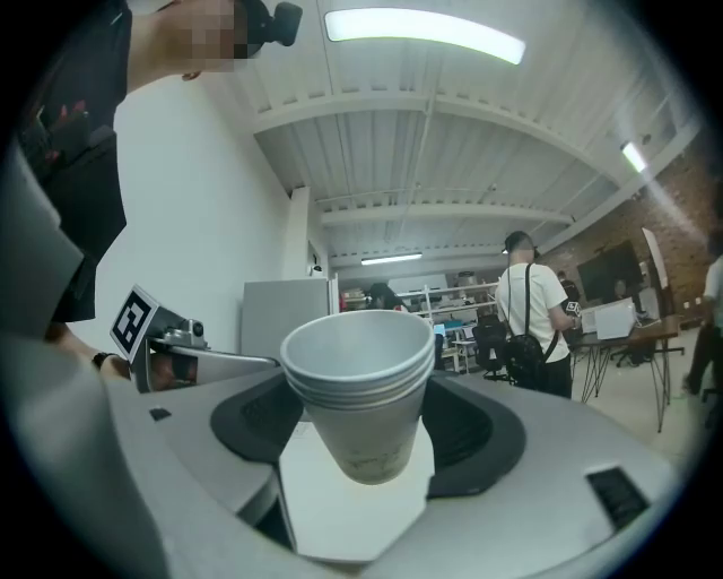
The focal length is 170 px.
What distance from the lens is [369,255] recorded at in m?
3.948

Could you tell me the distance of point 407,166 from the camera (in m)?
1.743

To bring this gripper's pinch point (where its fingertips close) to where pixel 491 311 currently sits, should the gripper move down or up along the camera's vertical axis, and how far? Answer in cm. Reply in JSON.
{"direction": "down", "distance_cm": 58.7}

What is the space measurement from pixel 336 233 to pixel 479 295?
377.8 cm

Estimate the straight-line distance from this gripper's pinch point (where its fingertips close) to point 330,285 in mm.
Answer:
852

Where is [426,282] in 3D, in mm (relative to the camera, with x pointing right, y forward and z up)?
(1743, 4418, 130)

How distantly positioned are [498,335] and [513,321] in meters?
1.651

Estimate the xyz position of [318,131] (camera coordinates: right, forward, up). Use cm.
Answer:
(-41.5, 127.1, 148.0)

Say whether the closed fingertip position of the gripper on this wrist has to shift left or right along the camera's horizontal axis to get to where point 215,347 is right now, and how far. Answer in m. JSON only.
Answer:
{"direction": "left", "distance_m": 0.761}

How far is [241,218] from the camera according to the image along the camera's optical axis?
1.006m

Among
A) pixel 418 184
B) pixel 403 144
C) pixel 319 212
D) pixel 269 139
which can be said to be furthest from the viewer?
pixel 319 212

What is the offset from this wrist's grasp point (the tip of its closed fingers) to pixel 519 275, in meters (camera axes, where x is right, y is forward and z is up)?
(0.978, 0.726, 0.125)

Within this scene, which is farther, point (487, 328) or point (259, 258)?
point (487, 328)

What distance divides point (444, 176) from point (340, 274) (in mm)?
3056

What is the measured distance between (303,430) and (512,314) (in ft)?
4.332

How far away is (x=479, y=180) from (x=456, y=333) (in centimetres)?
282.5

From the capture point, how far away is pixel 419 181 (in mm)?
1976

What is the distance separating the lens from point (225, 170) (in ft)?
2.620

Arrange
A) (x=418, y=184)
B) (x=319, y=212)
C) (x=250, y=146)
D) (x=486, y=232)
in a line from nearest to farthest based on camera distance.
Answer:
1. (x=250, y=146)
2. (x=418, y=184)
3. (x=319, y=212)
4. (x=486, y=232)

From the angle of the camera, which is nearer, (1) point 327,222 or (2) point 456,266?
(1) point 327,222

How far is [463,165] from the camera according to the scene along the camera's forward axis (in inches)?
65.97

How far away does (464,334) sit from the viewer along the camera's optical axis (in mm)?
3074

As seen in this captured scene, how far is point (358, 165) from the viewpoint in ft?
5.627

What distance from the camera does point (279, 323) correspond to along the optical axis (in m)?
0.855

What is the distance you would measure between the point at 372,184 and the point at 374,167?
0.265 m

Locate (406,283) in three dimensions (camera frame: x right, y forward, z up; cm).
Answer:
(117.7, 442.1, 9.8)

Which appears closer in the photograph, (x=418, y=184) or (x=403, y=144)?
(x=403, y=144)
